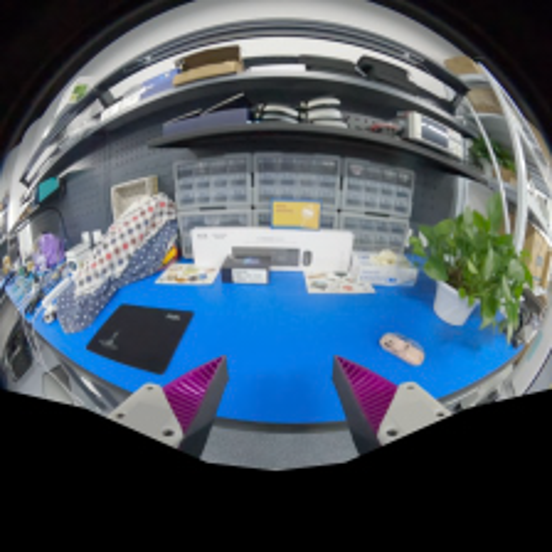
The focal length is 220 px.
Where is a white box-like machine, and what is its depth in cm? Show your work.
Position in the image: (289, 250)
Opposite edges: (192, 246), (350, 251)
Span in pixels = √((350 − 192)² + (251 − 246)²) = 158 px
Actual span ≈ 53.4 cm
Depth = focal length × actual span / span in pixels = 220 × 53.4 / 158 = 74.4 cm
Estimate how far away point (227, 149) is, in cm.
74.2
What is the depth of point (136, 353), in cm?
36.8
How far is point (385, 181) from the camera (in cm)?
62.4
